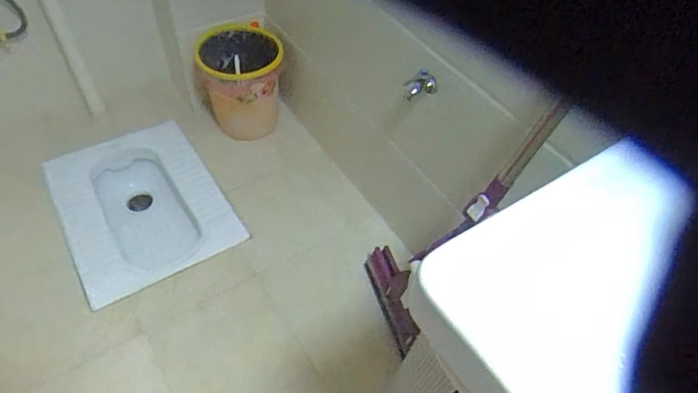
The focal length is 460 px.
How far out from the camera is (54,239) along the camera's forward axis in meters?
1.256

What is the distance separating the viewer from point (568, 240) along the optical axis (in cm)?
39.4

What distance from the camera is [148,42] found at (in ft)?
4.682

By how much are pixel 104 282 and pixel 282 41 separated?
0.810 meters

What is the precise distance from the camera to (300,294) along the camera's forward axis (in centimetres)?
120.6

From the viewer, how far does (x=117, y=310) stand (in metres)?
1.102

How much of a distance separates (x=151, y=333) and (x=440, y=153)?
0.814 meters

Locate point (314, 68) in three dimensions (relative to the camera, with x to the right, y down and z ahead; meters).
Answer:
(-0.097, -0.366, 1.309)

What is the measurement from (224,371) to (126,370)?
0.712 feet

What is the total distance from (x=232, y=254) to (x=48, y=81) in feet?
2.475

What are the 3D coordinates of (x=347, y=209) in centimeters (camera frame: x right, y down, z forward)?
(-0.4, 3.9, 136.7)

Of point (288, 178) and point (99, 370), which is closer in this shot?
point (99, 370)

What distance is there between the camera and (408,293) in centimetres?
103.4

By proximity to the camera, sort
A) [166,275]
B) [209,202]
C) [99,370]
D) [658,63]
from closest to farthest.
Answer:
[658,63], [99,370], [166,275], [209,202]

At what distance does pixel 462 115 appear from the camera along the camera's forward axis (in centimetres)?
98.3

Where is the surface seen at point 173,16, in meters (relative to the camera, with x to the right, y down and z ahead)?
(-0.519, -0.533, 1.351)

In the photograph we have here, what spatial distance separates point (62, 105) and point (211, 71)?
48.8 cm

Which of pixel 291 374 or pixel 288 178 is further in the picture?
pixel 288 178

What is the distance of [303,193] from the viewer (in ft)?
4.561

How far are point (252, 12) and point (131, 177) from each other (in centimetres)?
61.3

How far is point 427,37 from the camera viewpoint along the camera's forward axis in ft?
2.876

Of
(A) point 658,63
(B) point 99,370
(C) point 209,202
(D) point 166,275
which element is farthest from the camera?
(C) point 209,202
